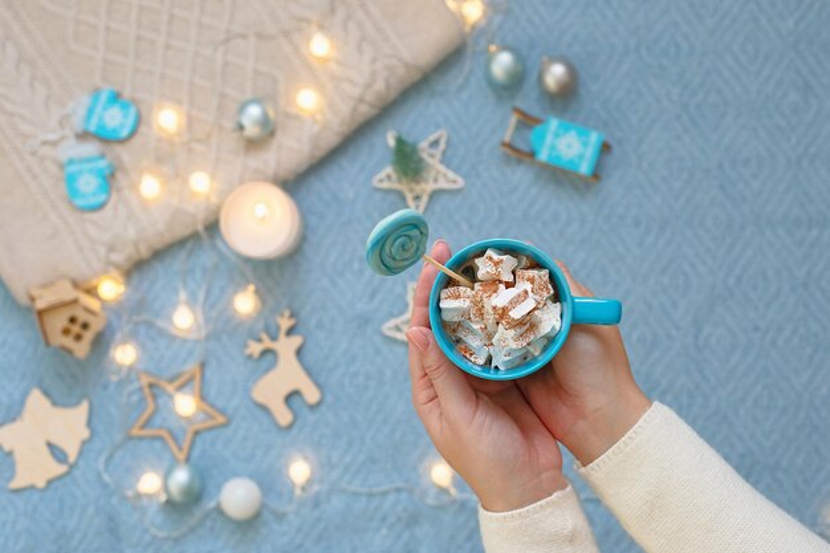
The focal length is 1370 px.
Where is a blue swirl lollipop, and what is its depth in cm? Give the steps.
Position in the image: (402, 245)
Opposite edges: (371, 232), (472, 284)
Size in pixels = √((472 − 371)² + (284 − 232)²) = 114 px
Real size ≈ 6.8 cm
Distance = focal length × real size / size in pixels = 1370 × 6.8 / 114 = 81.7 cm
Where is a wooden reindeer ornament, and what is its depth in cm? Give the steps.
Position in the image: (283, 373)
Opposite edges: (277, 317), (287, 426)
Size in pixels = √((287 − 277)² + (426 − 317)²) = 109 px
Real size ≈ 9.1 cm
Distance = focal length × real size / size in pixels = 1370 × 9.1 / 109 = 114.4 cm
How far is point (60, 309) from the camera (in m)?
1.13
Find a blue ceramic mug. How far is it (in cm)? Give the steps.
Position in the image: (564, 296)
Opposite edges: (430, 310), (621, 308)
Size in pixels = √((621 − 430)² + (310 − 308)²) = 191 px
Real size ≈ 11.9 cm
Distance = focal length × real size / size in pixels = 1370 × 11.9 / 191 = 85.4 cm
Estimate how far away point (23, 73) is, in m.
1.15
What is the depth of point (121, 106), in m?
1.15
